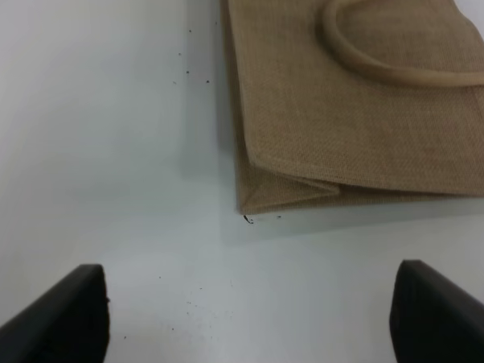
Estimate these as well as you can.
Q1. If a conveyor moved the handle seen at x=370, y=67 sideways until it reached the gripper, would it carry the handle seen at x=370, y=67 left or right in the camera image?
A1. left

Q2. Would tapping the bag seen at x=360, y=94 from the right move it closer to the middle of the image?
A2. yes

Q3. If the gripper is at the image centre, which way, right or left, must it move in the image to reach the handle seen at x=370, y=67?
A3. right

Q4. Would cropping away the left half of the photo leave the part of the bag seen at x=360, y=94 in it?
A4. yes

